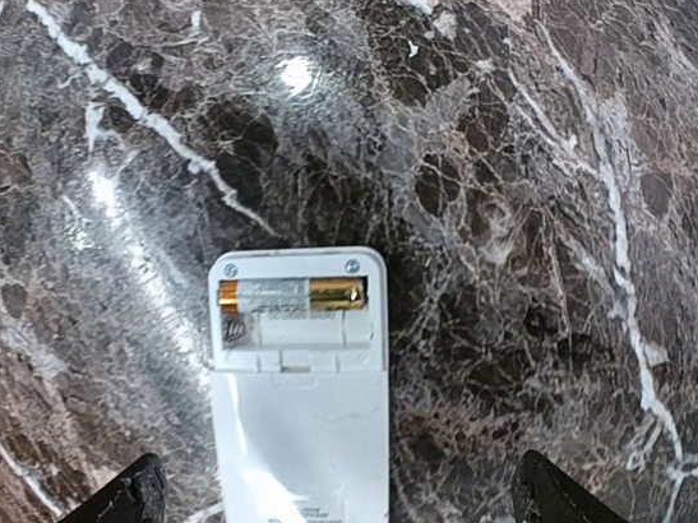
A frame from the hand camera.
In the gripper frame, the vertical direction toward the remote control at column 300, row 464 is down.
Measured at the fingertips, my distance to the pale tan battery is 5.5 cm.
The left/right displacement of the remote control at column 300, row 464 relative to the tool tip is 1.2 cm left.
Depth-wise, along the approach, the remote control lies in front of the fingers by 2.2 cm.
